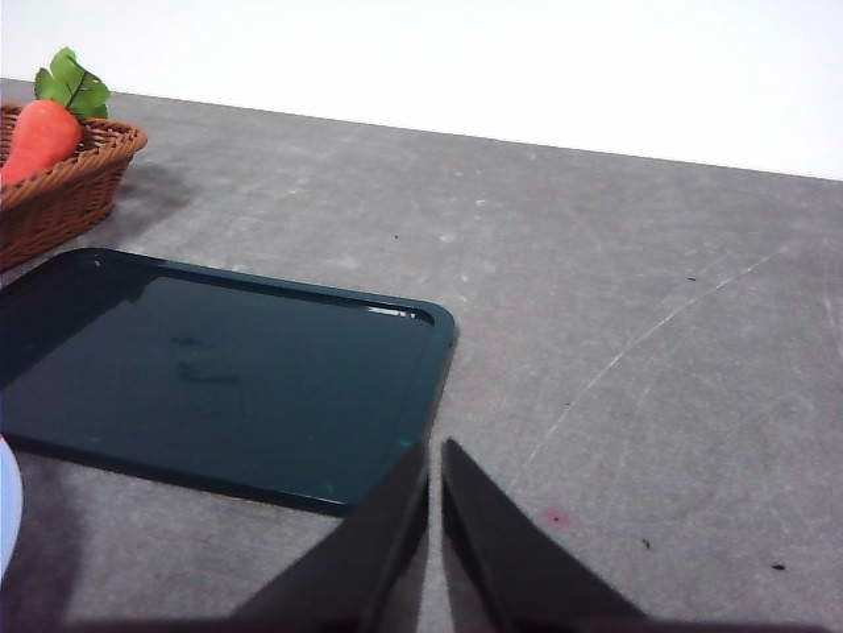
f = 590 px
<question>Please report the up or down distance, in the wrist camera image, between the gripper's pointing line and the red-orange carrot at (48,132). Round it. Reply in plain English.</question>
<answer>Relative to where the jaws point in the wrist view, the red-orange carrot at (48,132) is 4 centimetres up.</answer>
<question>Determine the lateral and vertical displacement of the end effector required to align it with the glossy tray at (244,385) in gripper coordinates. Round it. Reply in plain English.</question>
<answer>In the gripper's frame, pointing the fingers straight at the glossy tray at (244,385) calls for a shift of 10 centimetres to the left and 7 centimetres down.</answer>
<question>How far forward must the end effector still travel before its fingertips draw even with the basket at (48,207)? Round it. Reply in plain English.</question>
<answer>The gripper's remaining advance to be level with the basket at (48,207) is 28 centimetres.</answer>
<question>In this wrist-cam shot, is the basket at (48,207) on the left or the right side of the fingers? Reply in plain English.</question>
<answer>For alignment with the basket at (48,207), the direction of travel is left.</answer>
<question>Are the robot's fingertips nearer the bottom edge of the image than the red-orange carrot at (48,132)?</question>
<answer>Yes.</answer>
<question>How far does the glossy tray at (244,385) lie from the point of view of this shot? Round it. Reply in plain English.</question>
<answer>The scene depth at the glossy tray at (244,385) is 31 centimetres.</answer>
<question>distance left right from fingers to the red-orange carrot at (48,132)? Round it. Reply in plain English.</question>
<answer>With respect to the gripper tips, the lateral displacement of the red-orange carrot at (48,132) is 27 centimetres to the left.</answer>
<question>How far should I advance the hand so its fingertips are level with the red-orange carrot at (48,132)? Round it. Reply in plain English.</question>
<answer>Moving straight along its axis, the tool tip reaches the level of the red-orange carrot at (48,132) after 34 centimetres.</answer>
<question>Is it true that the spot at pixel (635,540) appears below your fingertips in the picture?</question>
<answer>Yes.</answer>
